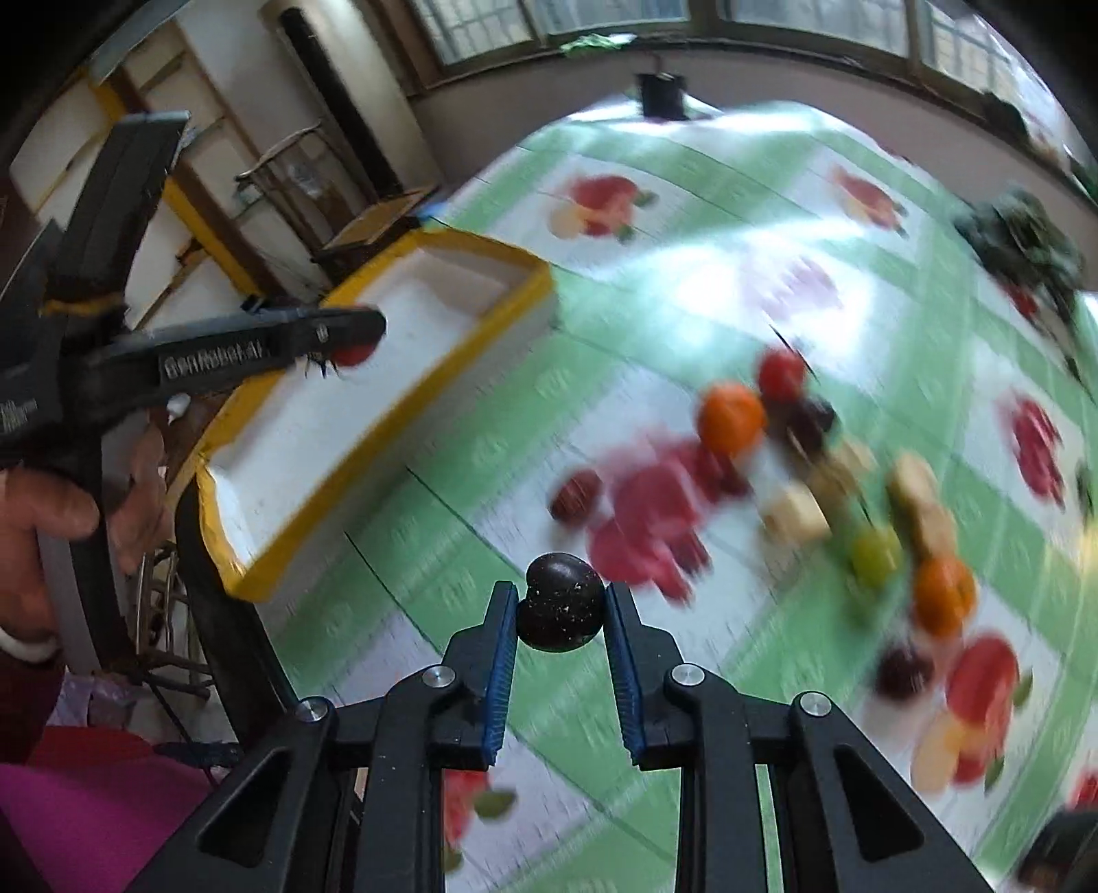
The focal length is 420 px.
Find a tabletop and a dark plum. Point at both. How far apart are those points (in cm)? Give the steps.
Tabletop: pixel (687, 227), depth: about 29.3 cm
Dark plum: pixel (561, 602), depth: about 11.0 cm
Difference in the image plane: about 27.1 cm
Depth difference = 29.3 - 11.0 = 18.3 cm
Total distance = sqrt(difference in the image plane^2 + depth difference^2) = sqrt(27.1^2 + 18.3^2) = 32.7 cm
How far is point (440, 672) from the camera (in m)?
0.078
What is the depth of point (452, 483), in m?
0.242
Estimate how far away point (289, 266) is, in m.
1.601
